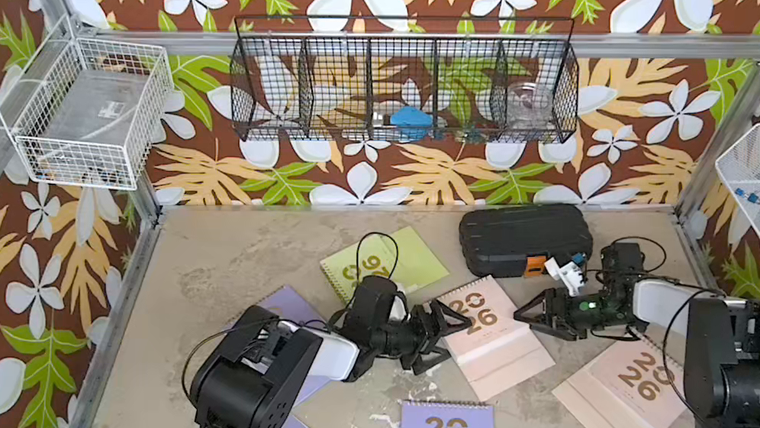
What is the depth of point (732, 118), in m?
1.065
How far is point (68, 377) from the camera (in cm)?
96.7
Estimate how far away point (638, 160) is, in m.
1.163
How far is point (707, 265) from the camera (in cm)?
119.8
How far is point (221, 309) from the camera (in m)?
1.067
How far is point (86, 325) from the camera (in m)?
1.020
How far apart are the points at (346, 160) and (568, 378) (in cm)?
61.6
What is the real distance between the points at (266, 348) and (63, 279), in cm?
52.7
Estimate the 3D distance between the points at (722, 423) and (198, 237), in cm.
99.8
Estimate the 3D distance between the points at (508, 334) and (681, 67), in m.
0.574
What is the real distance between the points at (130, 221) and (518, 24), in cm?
87.8
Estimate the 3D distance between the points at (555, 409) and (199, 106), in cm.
85.5
